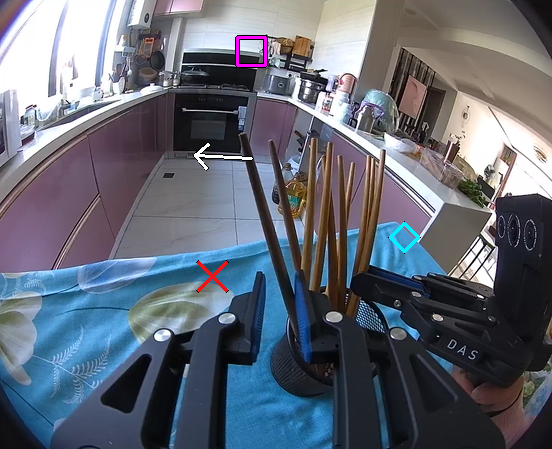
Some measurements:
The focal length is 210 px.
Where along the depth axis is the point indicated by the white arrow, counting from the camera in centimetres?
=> 211 cm
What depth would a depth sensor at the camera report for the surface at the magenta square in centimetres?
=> 189 cm
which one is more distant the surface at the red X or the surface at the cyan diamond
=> The surface at the cyan diamond
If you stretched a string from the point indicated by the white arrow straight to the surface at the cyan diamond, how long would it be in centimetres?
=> 219 cm
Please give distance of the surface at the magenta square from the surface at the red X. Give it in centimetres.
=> 267 cm
